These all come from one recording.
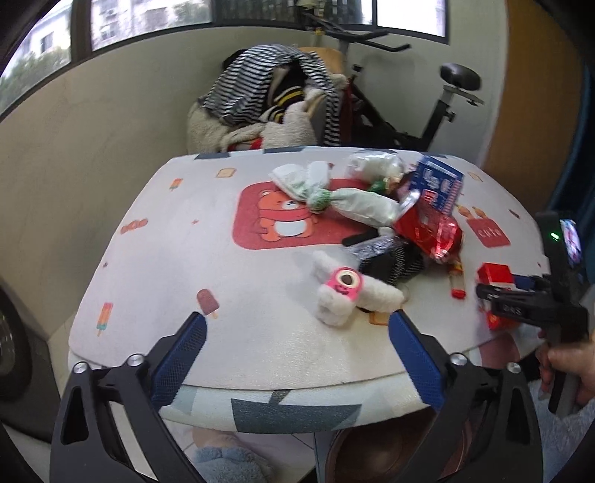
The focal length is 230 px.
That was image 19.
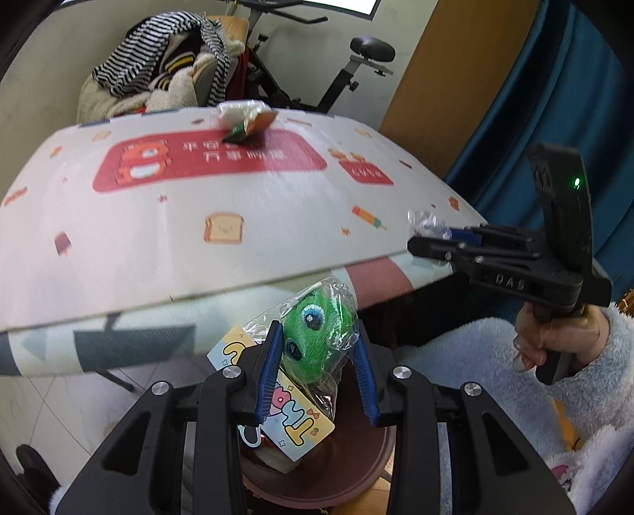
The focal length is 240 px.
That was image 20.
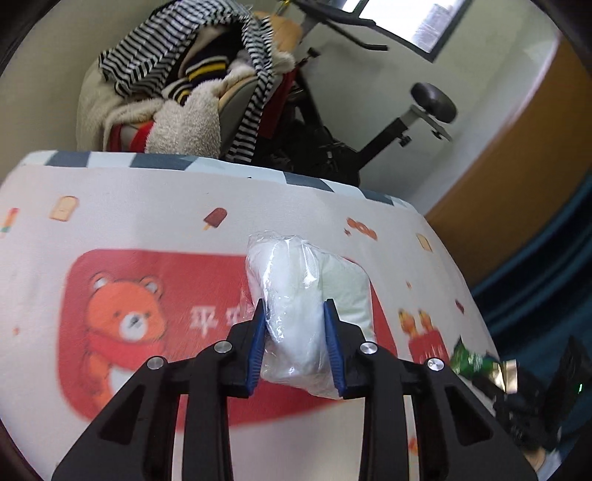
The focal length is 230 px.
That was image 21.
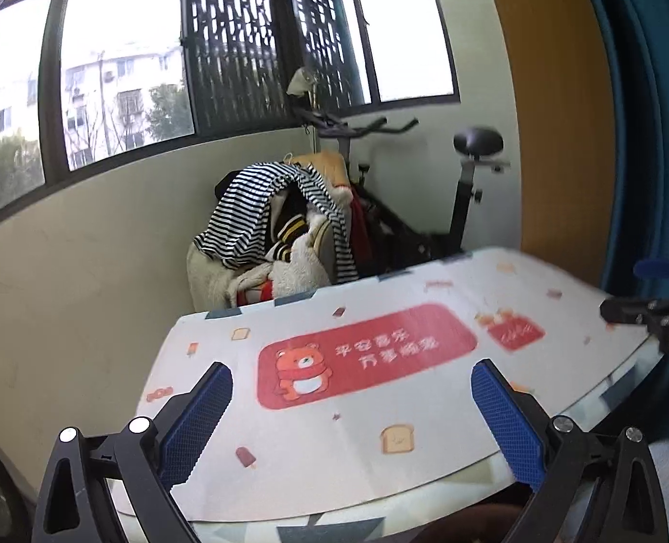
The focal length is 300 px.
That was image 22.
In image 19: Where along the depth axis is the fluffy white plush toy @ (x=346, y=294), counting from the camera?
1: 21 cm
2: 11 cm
1
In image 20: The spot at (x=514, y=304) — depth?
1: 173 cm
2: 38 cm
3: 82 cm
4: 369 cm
2
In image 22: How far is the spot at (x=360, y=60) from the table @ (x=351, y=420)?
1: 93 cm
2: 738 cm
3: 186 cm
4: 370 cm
3
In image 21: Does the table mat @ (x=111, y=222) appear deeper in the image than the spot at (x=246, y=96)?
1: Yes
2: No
2
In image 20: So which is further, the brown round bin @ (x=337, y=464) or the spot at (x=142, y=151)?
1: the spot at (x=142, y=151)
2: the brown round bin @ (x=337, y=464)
2
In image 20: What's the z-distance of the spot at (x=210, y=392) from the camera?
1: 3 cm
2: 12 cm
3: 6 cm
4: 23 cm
3
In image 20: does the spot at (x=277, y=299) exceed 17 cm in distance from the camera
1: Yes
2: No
1
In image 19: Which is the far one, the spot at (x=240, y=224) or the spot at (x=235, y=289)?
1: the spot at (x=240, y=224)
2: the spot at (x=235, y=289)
1
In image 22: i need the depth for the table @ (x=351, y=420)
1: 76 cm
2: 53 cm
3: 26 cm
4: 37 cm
4
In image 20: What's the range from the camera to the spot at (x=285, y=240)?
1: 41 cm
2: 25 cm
2
